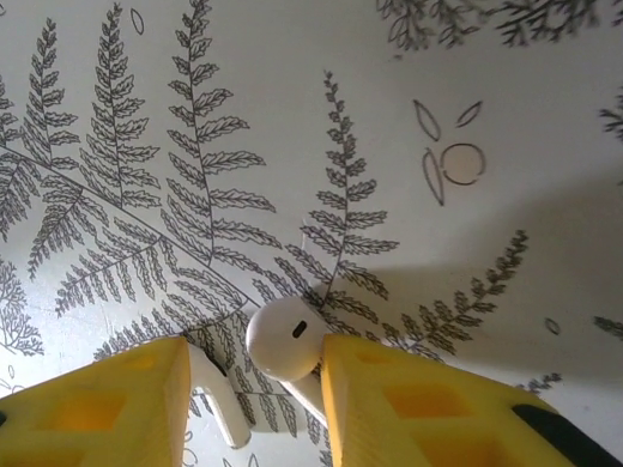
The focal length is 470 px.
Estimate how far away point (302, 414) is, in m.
0.108
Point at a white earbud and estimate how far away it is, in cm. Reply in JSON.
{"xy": [285, 332], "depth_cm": 9.1}
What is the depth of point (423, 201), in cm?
8.5
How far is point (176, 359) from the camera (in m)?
0.081
